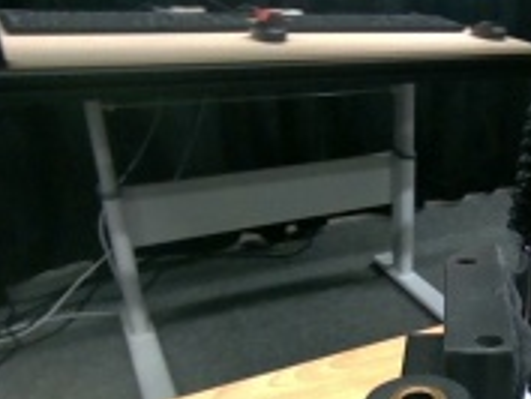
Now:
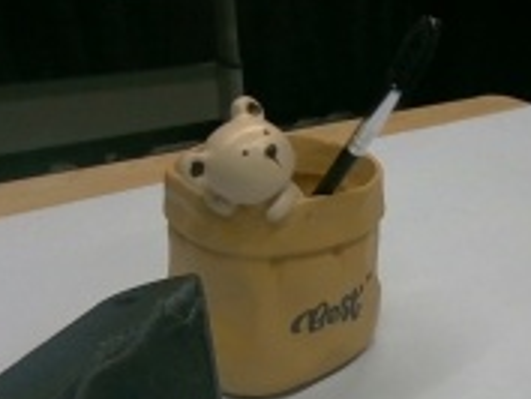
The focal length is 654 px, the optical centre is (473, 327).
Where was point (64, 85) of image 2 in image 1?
[257, 178]
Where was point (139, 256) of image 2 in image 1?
out of view
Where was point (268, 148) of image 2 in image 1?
out of view
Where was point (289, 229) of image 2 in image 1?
out of view
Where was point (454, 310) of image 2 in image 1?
out of view
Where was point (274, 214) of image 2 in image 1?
out of view
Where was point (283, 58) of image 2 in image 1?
[456, 142]
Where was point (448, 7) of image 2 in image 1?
out of view
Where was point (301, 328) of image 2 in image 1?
out of view
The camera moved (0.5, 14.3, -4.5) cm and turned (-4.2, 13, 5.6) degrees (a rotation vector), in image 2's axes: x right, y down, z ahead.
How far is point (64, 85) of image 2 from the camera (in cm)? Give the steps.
Same point in image 1: (257, 178)
Lens distortion: too large to triangulate
Depth ≈ 151.9 cm
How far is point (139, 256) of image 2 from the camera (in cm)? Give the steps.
Same point in image 1: out of view, so can't triangulate
Depth ≈ 32.9 cm
